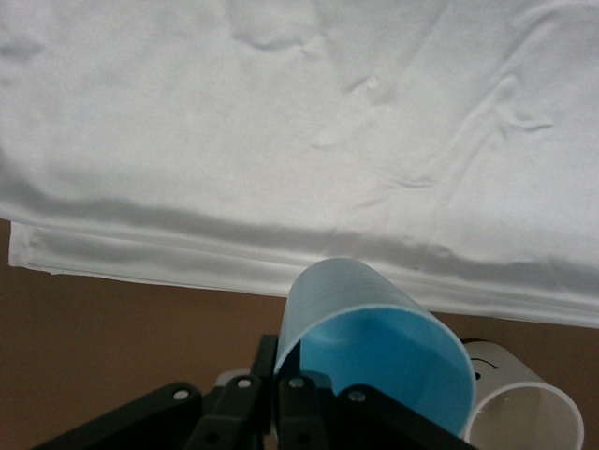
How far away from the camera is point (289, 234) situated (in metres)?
0.35

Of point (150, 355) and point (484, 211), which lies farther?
point (150, 355)

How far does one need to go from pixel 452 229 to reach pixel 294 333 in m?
0.26

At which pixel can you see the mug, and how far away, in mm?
[519,413], 340 mm

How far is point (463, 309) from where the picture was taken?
35.7cm

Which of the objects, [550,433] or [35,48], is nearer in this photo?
[550,433]

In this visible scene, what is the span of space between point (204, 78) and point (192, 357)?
275 millimetres

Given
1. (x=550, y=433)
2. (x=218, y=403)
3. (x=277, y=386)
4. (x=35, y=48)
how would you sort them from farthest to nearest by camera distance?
(x=35, y=48) > (x=550, y=433) > (x=277, y=386) > (x=218, y=403)

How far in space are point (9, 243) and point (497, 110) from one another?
1.601 feet

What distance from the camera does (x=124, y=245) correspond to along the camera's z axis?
34.8cm

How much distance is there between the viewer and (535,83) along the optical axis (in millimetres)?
328

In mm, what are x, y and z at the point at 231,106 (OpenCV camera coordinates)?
(-66, -113, 335)

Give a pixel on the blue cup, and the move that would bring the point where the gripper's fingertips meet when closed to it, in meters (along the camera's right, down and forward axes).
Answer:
[374,348], offset (0.051, 0.004, 0.037)

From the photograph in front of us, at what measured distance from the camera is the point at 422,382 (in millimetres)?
162

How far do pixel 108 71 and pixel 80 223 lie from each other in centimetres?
14.4

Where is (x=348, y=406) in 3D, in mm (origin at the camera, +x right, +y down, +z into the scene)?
(14, 52, 106)

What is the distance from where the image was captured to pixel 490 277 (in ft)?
1.15

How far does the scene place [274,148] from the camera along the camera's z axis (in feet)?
1.11

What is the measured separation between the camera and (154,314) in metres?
0.37
